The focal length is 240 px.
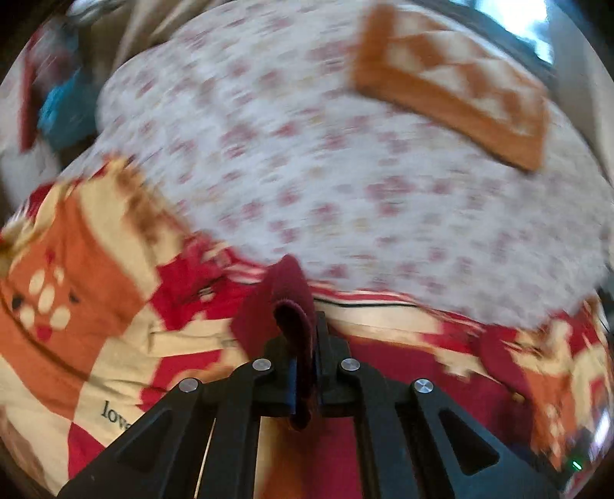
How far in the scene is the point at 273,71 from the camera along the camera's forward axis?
0.930ft

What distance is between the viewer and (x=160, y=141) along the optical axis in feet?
1.095

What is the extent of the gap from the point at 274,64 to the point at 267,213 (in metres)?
0.248

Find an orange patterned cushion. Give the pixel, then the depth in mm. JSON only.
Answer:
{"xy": [461, 96], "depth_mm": 243}

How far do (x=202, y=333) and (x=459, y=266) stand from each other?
415mm

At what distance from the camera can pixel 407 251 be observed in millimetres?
342

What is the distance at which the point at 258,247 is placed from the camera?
0.361 m

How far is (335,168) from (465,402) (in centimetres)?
41.3

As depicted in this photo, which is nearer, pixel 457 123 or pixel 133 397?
pixel 133 397

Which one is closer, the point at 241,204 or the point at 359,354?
the point at 359,354

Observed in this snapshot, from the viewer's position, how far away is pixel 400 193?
324 mm

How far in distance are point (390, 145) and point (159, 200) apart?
0.384m

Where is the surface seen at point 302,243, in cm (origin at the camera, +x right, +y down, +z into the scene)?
(-0.7, -2.1, 35.5)

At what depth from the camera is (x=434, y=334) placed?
0.347 m

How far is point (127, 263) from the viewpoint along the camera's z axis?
26.3cm

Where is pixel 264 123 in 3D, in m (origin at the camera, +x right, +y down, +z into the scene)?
(-0.067, -0.211, 0.326)

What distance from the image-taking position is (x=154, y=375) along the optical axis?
0.744 ft

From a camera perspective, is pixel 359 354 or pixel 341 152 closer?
pixel 359 354
